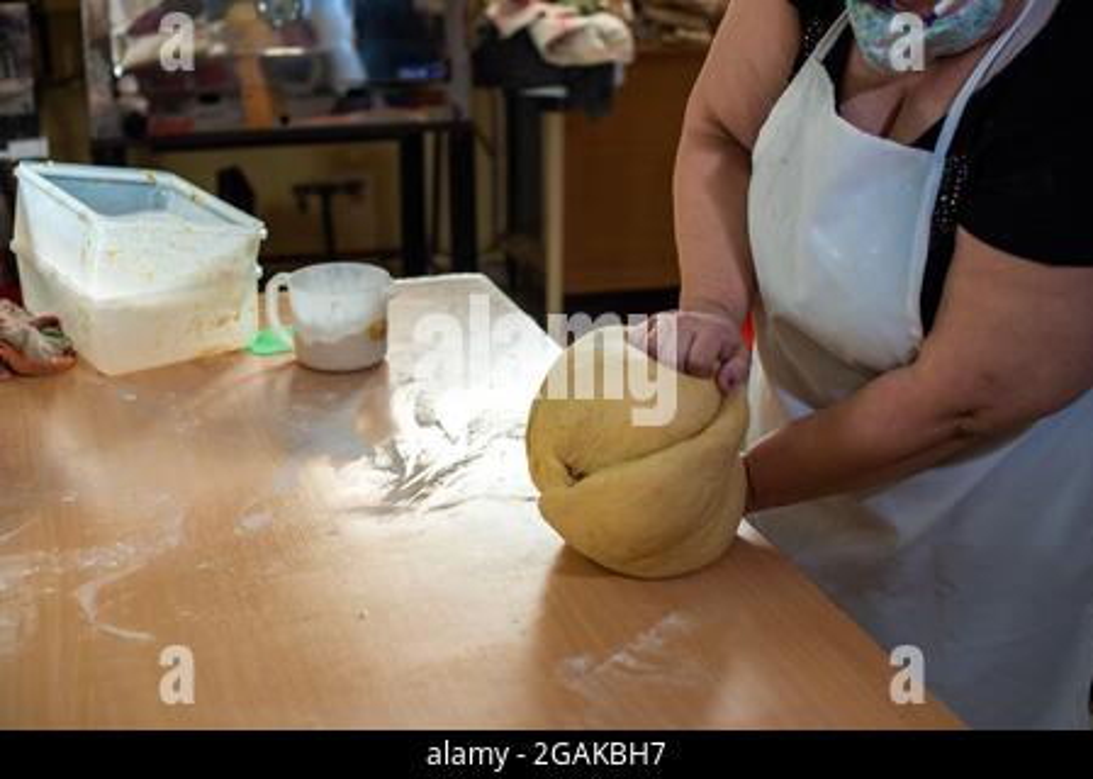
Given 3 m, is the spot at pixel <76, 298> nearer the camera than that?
yes
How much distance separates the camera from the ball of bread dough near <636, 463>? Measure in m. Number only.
1.88
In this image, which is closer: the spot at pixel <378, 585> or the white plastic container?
spot at pixel <378, 585>
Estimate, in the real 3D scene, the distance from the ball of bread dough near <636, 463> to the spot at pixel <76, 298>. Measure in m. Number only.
0.87
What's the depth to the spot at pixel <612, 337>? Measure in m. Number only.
1.96
